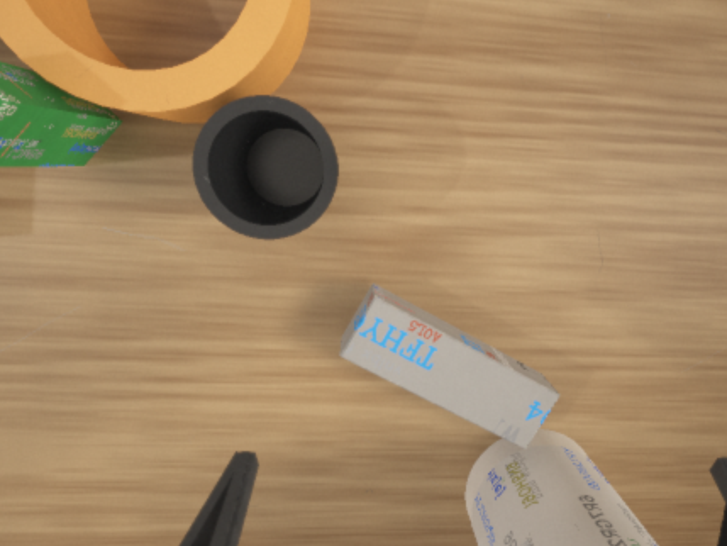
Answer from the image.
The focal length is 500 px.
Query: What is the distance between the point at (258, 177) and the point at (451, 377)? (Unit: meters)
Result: 0.121
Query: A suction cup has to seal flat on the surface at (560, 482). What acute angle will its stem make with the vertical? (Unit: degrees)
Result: 90
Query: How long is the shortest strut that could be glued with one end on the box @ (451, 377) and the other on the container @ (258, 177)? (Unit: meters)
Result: 0.041
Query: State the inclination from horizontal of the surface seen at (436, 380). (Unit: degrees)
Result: 0
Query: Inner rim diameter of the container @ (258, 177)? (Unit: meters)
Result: 0.039
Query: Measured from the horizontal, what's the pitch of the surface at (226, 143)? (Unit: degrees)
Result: 87
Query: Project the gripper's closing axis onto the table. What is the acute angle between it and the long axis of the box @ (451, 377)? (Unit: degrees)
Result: 29
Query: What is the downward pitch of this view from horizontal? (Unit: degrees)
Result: 78
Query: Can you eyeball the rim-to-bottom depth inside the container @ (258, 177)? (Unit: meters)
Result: 0.047
